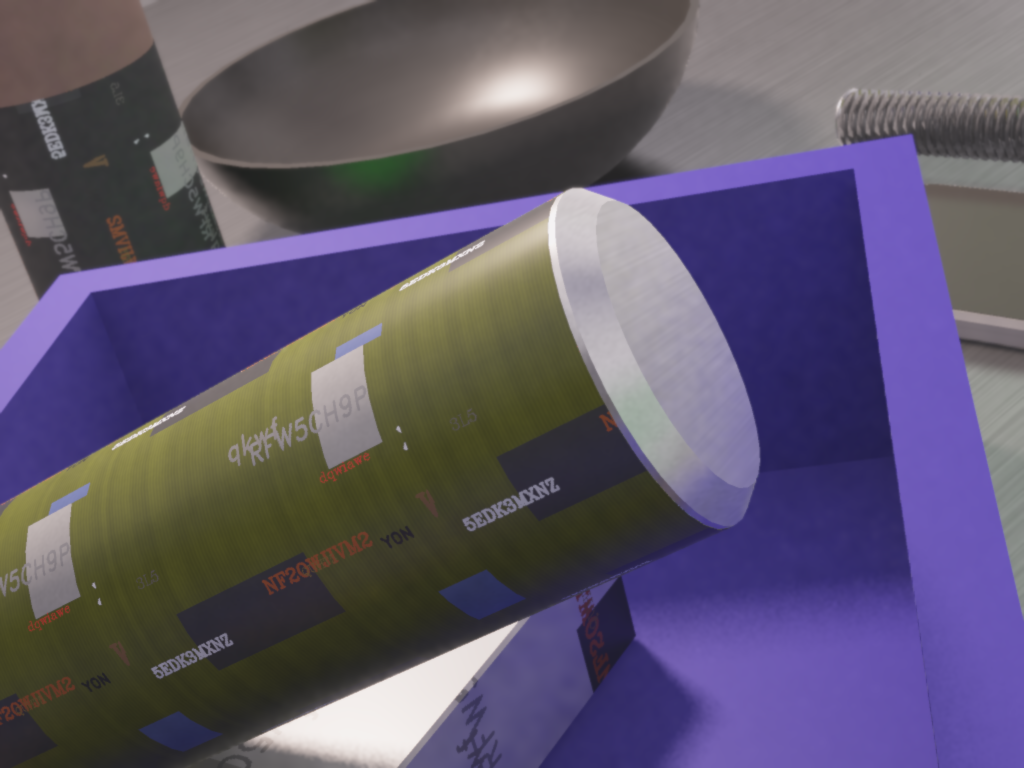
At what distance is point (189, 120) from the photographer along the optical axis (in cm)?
56.4

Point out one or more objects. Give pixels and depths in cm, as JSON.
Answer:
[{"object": "bowl", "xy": [431, 96], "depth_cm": 63.0}]

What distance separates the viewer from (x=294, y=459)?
22.7 centimetres

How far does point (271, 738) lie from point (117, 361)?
0.129 meters

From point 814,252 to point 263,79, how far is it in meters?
0.317

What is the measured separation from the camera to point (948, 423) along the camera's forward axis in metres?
0.249

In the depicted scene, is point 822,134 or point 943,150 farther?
point 822,134

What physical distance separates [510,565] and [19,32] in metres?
0.292

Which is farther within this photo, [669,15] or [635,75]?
[669,15]

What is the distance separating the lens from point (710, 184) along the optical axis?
1.142 ft

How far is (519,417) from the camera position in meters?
0.212

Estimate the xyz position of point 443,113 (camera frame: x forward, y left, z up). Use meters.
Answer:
(0.626, 0.026, 0.104)

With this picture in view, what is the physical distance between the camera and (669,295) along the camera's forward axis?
0.236 m

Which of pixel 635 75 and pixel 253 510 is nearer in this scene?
pixel 253 510

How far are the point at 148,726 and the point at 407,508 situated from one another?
0.198ft

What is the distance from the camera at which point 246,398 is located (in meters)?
0.238

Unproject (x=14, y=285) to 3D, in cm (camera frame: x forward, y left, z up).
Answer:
(60.4, 18.4, 3.6)

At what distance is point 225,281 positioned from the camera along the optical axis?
371mm
